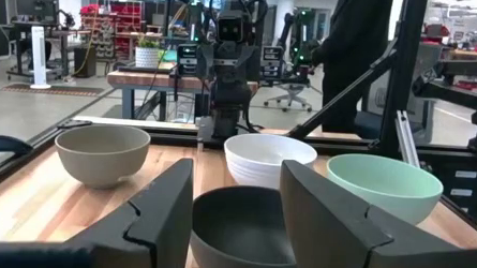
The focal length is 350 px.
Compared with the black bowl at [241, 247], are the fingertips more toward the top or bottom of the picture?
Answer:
top
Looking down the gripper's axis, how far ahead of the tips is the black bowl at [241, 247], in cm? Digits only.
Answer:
21.9
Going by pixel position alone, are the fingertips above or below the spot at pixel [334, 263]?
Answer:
above
